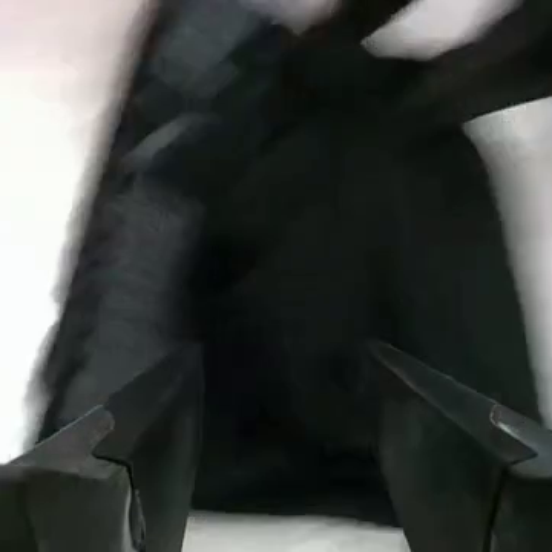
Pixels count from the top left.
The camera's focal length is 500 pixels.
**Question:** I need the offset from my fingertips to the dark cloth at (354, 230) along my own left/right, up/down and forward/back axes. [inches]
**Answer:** Approximately 1.6 in to the right, 0.1 in up and 4.6 in forward.

